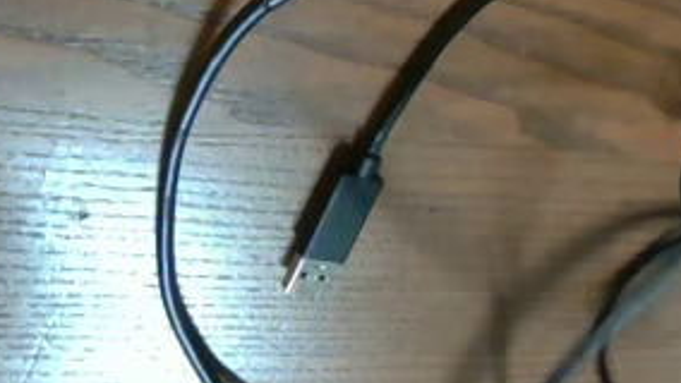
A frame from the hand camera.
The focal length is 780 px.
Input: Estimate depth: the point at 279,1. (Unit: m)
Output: approximately 0.186 m
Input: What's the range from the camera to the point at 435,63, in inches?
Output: approximately 8.1 in
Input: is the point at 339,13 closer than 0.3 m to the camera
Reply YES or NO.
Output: YES
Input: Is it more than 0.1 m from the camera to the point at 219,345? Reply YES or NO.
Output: YES
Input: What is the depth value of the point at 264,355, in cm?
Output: approximately 23.8 cm
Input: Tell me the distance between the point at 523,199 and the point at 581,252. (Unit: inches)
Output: approximately 1.3 in
